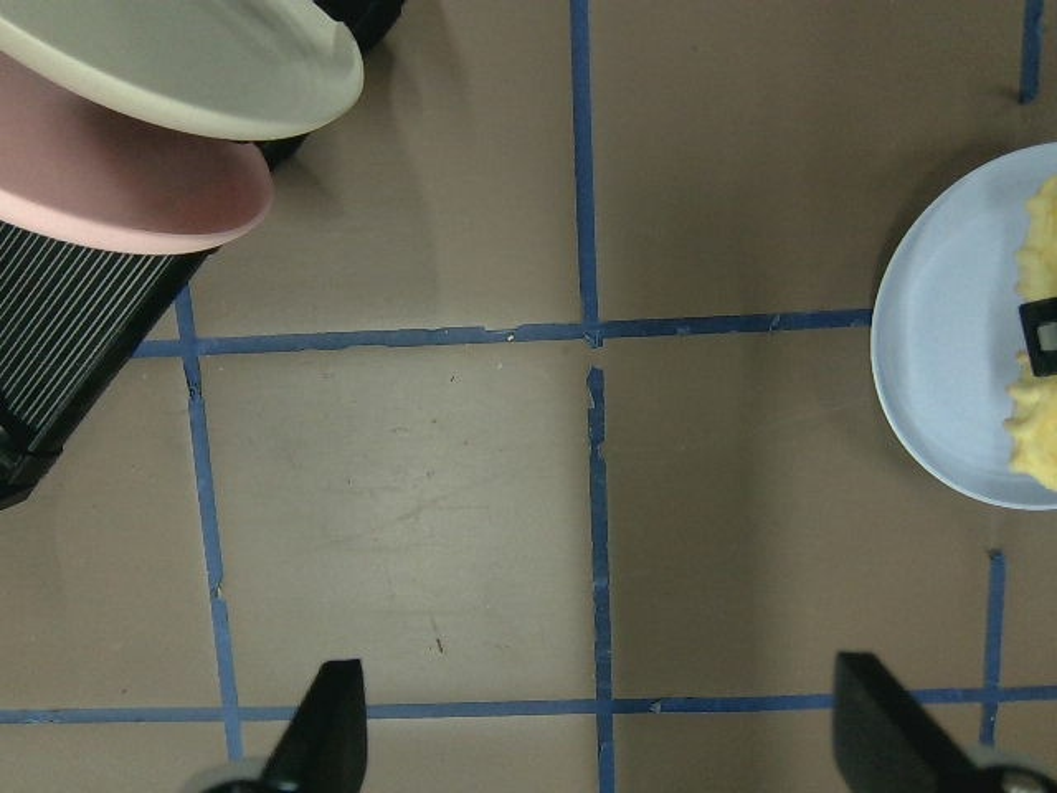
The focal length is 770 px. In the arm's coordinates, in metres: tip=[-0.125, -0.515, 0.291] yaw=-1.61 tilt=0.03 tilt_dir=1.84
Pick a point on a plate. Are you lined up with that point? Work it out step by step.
Plate: at (945, 337)
Going straight down, the gripper lands at: (570, 434)
Error right in the picture ≈ 0.215 m
Error up in the picture ≈ 0.054 m
Picture right, in the arm's axes = (cos(yaw), sin(yaw)) = (cos(-1.61), sin(-1.61)) = (-0.039, -0.999)
Picture up, in the arm's axes = (-sin(yaw), cos(yaw)) = (0.999, -0.039)
Move = error right * picture right + error up * picture up = 0.215 * (-0.039, -0.999) + 0.054 * (0.999, -0.039) = (0.046, -0.217) m
Goal = tip + move = (-0.125, -0.515) + (0.046, -0.217) = (-0.079, -0.732) m
Distance to move = sqrt(0.046^2 + (-0.217)^2) = 0.222 m
Lined up (within 0.02 m)? 0.222 >= 0.02, so no
